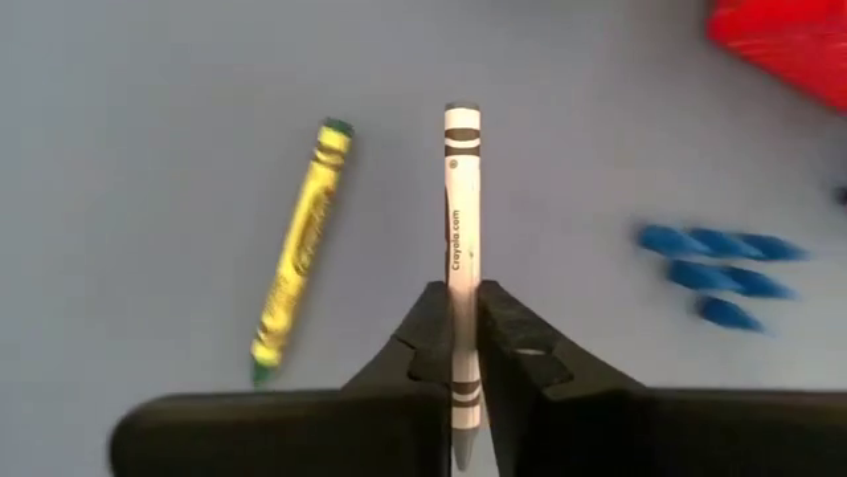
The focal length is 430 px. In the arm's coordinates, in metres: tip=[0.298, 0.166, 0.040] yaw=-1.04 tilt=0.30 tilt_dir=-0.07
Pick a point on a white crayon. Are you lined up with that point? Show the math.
White crayon: pixel (461, 252)
Going straight down, the gripper lands at: (431, 278)
Gap right in the picture ≈ -0.003 m
Gap up in the picture ≈ 0.017 m
Picture right, in the arm's axes = (cos(yaw), sin(yaw)) = (cos(-1.04), sin(-1.04)) = (0.506, -0.862)
Picture up, in the arm's axes = (-sin(yaw), cos(yaw)) = (0.862, 0.506)
Move = gap right × picture right + gap up × picture up = -0.003 × (0.506, -0.862) + 0.017 × (0.862, 0.506) = (0.013, 0.011) m
Target = tip + move = (0.298, 0.166) + (0.013, 0.011) = (0.311, 0.177) m
Distance to move = √(0.013² + 0.011²) = 0.017 m
Lined up (within 0.02 m)? 0.017 < 0.02, so yes
